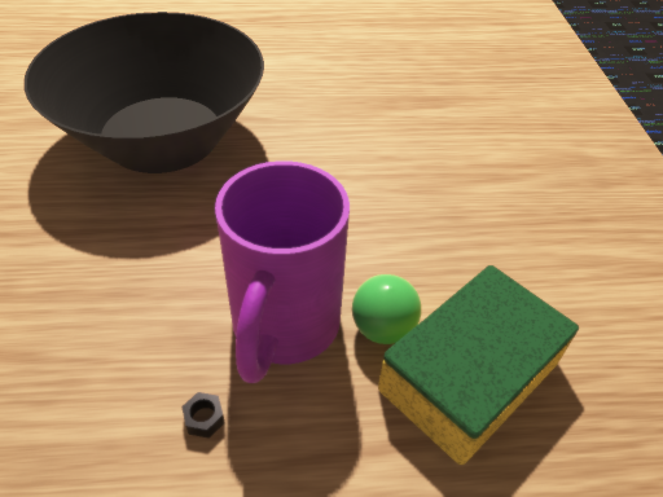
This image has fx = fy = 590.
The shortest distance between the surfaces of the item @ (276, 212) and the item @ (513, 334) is 3.8 cm.
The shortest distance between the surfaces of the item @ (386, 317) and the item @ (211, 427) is 8.4 cm.
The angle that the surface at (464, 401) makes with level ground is 0 degrees.
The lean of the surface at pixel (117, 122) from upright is 89 degrees.
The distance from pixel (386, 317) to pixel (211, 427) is 10.7 cm.
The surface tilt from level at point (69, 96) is 57 degrees.
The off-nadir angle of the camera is 42 degrees.
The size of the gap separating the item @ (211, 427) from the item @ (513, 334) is 8.4 cm.
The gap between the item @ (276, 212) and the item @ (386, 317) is 0.6 cm.
